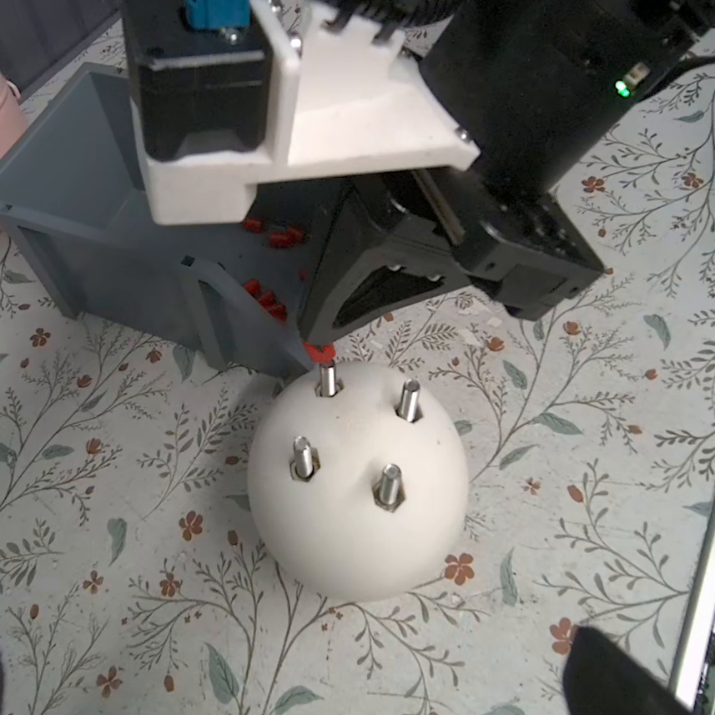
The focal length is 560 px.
The white dome is at a depth of twenty-six centimetres.
Width-wise, the white dome comes in at eleven centimetres.
